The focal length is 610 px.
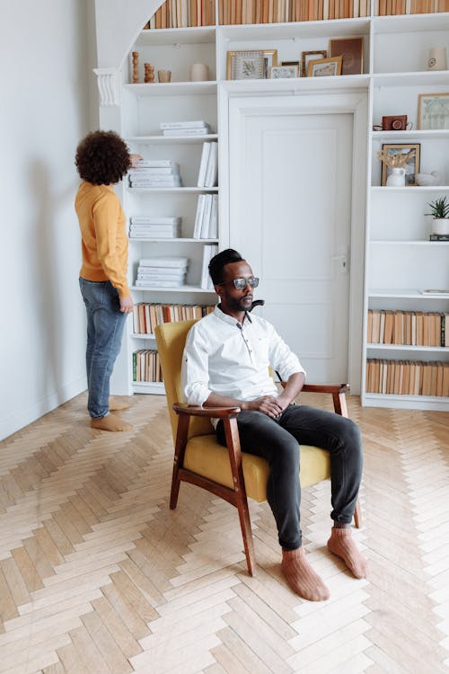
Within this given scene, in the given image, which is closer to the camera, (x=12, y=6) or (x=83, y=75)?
(x=12, y=6)

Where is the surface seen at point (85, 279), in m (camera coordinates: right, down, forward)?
(-0.90, -0.38, 3.98)

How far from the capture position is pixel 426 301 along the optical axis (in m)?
4.71

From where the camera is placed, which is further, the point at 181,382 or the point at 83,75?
the point at 83,75

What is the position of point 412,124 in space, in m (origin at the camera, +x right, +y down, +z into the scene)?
(1.37, -1.55, 4.48)

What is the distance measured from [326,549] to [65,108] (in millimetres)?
3641

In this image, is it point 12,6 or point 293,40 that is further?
point 293,40

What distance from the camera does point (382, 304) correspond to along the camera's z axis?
15.7ft

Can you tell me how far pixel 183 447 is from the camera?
8.86 feet

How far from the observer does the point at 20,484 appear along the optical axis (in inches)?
125

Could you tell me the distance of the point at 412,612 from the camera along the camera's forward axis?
2102mm

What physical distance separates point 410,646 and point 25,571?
1.43 m

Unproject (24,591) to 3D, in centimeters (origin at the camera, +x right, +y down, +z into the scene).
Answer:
(-73, 93, 224)

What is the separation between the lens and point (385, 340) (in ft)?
14.8

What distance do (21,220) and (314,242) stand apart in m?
2.21

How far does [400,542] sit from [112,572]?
1.19 metres

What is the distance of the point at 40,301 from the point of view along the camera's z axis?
4.24 meters

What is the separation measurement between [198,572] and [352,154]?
343 centimetres

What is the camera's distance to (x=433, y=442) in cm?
380

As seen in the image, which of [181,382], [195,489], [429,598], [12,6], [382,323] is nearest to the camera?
[429,598]

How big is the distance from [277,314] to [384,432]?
145cm

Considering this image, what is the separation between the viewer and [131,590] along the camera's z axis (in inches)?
88.3

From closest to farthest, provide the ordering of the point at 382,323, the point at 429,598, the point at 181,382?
the point at 429,598 < the point at 181,382 < the point at 382,323
